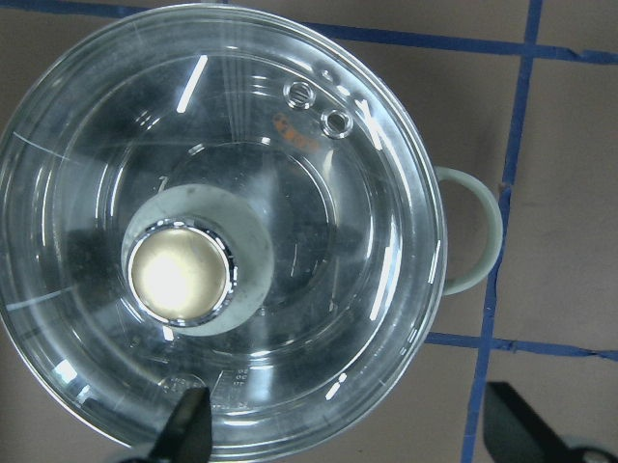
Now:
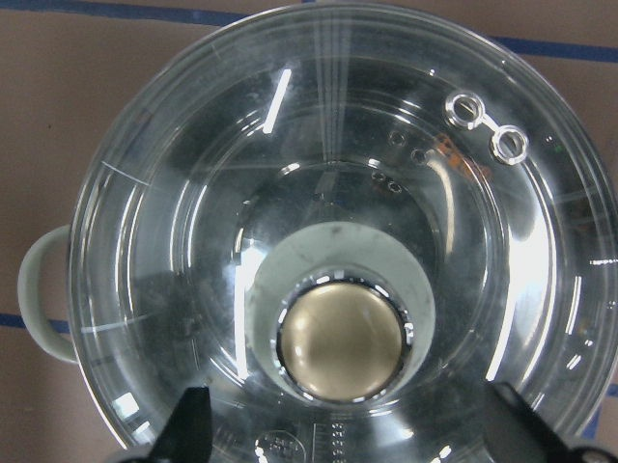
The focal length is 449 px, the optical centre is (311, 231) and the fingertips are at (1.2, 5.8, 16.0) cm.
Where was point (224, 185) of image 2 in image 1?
[147, 158]
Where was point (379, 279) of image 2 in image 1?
[216, 228]
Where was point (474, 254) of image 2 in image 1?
[357, 222]
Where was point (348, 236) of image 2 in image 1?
[200, 195]
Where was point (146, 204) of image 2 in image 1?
[64, 172]
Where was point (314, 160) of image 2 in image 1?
[224, 139]
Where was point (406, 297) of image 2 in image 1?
[247, 244]
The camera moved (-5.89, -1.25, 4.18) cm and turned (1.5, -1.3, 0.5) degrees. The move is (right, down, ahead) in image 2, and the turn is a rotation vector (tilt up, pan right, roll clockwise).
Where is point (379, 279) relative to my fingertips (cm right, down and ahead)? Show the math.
Same point in image 1: (216, 228)
Lens distortion: small
Corrected for the turn = (216, 228) rotated by (-1.5, 1.3, -0.5) degrees = (227, 241)
Shift in x = 227 - 379 = -152 px
Pixels from centre = 227 - 311 = -84 px
Depth = (focal length * move right - pixels from centre * move ahead) / shift = (449 * (-5.89) - (-84) * 4.18) / (-152) = (-2644.61 - (-351.12)) / (-152) = -2293.49 / (-152) = 15.1 cm
Right of the camera = (x - centre x) * depth / focal length = (379 - 311) * 15.1 / 449 = 2.3 cm
Down from the camera = (y - centre y) * depth / focal length = (279 - 231) * 15.1 / 449 = 1.6 cm
From the fingertips = (right, down, depth) - fingertips = (2.3, 1.6, 15.1) - (1.2, 5.8, 16.0) = (1.1, -4.2, -0.9) cm
Is that point where the fingertips would close? no
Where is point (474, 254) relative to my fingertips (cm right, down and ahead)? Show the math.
Same point in image 1: (357, 222)
Lens distortion: small
Corrected for the turn = (357, 222) rotated by (-1.5, 1.3, -0.5) degrees = (367, 233)
Shift in x = 367 - 474 = -107 px
Pixels from centre = 367 - 311 = 56 px
Depth = (focal length * move right - pixels from centre * move ahead) / shift = (449 * (-5.89) - 56 * 4.18) / (-107) = (-2644.61 - 234.08) / (-107) = -2878.69 / (-107) = 26.9 cm
Right of the camera = (x - centre x) * depth / focal length = (474 - 311) * 26.9 / 449 = 9.8 cm
Down from the camera = (y - centre y) * depth / focal length = (254 - 231) * 26.9 / 449 = 1.4 cm
From the fingertips = (right, down, depth) - fingertips = (9.8, 1.4, 26.9) - (1.2, 5.8, 16.0) = (8.6, -4.4, 10.9) cm
Is that point where the fingertips would close? no
